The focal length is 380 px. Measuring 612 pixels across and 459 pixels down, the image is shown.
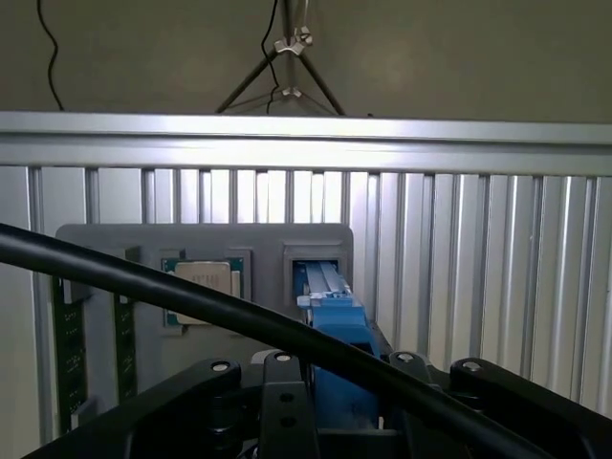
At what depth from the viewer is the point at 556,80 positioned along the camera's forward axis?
1.136 metres

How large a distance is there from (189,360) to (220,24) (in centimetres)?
108.3

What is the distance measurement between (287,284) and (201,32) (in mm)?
1077

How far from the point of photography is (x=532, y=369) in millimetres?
283

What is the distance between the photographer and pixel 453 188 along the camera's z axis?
0.898 ft

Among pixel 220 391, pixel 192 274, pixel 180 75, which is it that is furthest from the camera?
pixel 180 75

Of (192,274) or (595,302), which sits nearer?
(192,274)

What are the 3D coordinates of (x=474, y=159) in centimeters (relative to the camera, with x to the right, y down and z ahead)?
(12.3, -5.4, 27.2)

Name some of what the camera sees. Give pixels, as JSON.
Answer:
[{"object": "black cable", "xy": [192, 297]}]

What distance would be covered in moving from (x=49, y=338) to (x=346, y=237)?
0.228 m

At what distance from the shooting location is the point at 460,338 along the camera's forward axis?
280 mm

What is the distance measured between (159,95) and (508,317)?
1.087 meters

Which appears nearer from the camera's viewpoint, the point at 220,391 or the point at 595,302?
the point at 220,391

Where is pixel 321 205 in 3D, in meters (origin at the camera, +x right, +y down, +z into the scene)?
(0.011, -0.020, 0.270)

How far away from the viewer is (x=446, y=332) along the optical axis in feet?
0.916

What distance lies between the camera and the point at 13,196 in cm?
26.1

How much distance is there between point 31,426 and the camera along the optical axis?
273 millimetres

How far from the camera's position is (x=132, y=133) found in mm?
261
